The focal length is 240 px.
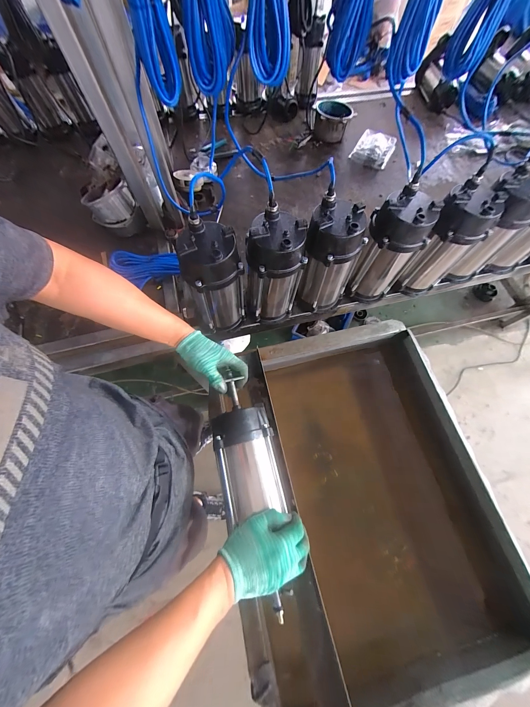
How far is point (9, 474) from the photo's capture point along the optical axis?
167 millimetres

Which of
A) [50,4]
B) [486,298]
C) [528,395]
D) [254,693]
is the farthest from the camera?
[486,298]

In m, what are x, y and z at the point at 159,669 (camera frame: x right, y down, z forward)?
(-0.114, 0.340, 0.260)

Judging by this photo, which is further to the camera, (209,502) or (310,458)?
(209,502)

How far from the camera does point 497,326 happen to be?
4.833 feet

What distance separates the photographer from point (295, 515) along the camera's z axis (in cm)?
41.4

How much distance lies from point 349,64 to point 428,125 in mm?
804

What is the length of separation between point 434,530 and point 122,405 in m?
0.803

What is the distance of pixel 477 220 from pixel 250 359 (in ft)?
1.886

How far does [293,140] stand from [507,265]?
0.851 m

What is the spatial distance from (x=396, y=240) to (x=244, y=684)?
1671 millimetres

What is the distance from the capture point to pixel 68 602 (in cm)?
20.4

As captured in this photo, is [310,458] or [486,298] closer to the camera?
[310,458]

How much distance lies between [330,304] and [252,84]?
0.949 m

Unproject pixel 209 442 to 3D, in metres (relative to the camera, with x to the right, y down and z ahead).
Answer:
(-0.280, 0.449, 1.218)

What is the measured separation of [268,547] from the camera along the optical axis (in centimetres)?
35.9

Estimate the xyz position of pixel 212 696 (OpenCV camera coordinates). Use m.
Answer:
(-0.204, 1.327, 0.934)

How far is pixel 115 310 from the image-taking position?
1.331ft

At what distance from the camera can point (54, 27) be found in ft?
1.263

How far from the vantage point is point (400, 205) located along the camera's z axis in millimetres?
495

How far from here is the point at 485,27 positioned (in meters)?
0.492

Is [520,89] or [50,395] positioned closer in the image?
[50,395]

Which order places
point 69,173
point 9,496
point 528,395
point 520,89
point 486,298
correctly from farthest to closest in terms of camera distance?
point 486,298, point 528,395, point 520,89, point 69,173, point 9,496
